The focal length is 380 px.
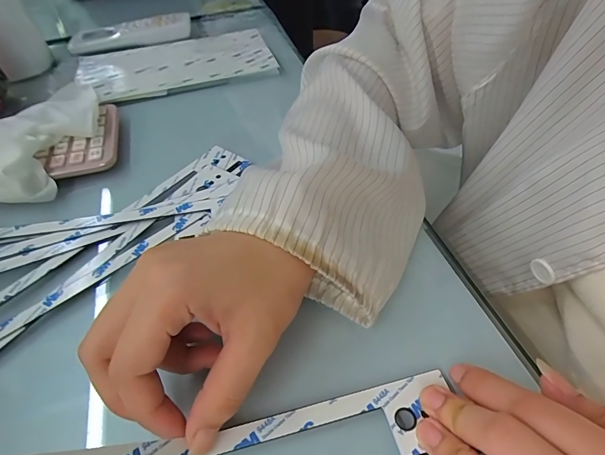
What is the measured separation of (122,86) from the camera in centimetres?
43.3

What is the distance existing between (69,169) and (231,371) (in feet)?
0.825

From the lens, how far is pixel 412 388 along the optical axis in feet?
0.637

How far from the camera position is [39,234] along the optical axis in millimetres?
276

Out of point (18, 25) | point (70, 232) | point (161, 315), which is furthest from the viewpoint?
point (18, 25)

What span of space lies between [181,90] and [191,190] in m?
0.181

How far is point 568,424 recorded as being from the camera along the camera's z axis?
0.143 metres

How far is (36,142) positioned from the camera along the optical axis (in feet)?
1.052

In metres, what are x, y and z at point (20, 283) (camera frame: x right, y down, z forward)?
(-0.189, 0.037, 0.252)

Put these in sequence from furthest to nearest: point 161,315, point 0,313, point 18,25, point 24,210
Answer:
point 18,25, point 24,210, point 0,313, point 161,315

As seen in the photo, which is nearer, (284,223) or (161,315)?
(161,315)

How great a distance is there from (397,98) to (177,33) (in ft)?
1.190

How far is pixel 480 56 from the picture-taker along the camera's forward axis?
249 millimetres

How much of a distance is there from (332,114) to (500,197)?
0.426ft

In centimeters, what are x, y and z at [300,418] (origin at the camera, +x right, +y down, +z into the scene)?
(-0.1, 9.6, 18.8)

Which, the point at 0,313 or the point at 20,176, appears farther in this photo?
the point at 20,176

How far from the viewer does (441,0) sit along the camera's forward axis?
9.94 inches

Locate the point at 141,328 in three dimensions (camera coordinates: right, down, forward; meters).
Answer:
(-0.068, 0.042, 0.158)

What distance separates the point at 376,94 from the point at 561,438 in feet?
0.746

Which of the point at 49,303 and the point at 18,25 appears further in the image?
the point at 18,25

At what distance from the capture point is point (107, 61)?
491 millimetres

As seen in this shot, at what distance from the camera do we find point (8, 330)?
227 mm

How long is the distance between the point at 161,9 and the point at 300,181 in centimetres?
86.1
